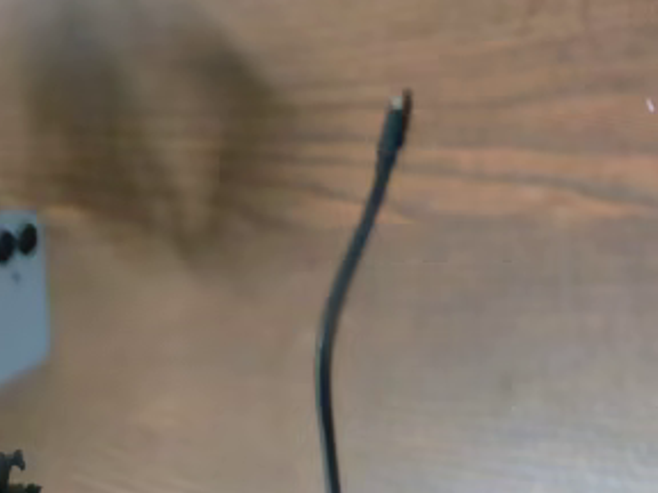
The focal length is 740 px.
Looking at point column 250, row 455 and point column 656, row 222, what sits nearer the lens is point column 656, row 222.
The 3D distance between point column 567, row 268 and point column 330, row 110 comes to 14.5cm.
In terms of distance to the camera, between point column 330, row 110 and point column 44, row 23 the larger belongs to point column 44, row 23.
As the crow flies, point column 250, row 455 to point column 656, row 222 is 21.8cm.
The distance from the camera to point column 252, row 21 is 41.2cm.
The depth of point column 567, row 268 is 29.4cm.
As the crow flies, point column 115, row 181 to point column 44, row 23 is 15.3cm.
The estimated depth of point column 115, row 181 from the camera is 45.6cm.
